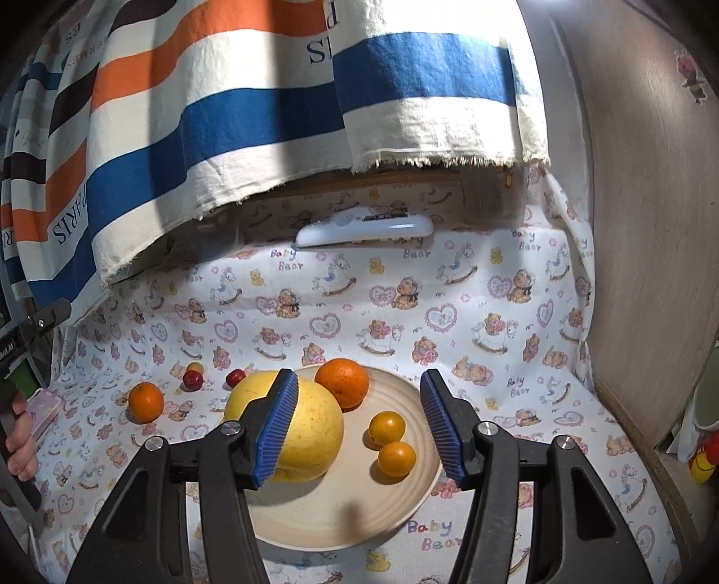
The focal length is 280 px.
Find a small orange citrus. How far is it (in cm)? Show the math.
Location: (345, 378)
Endpoints: (327, 362), (363, 399)
Apparent size = √((363 − 327)² + (399 − 362)²) = 52 px
Physical size ≈ 4.7 cm
Distance from the camera = focal length × physical size ÷ apparent size = 280 × 4.7 ÷ 52 = 25.3 cm
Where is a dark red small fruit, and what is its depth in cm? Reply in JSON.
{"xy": [193, 380], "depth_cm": 29.1}
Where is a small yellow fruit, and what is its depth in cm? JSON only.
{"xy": [388, 426], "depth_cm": 19.9}
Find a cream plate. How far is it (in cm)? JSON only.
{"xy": [350, 506], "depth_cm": 15.6}
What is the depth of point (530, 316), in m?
0.263
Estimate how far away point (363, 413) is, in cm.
24.2
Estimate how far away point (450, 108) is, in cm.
16.2
